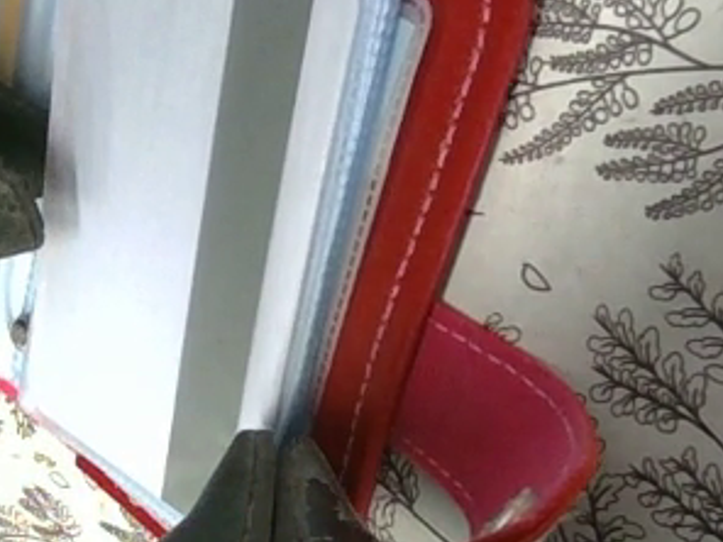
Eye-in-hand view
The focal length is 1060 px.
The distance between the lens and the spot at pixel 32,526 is 20.7 cm.
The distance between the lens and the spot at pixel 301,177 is 13.6 cm.
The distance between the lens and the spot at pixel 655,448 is 12.1 cm.
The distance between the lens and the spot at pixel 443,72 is 12.6 cm.
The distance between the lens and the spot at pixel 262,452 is 13.2 cm.
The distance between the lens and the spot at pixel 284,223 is 13.8 cm.
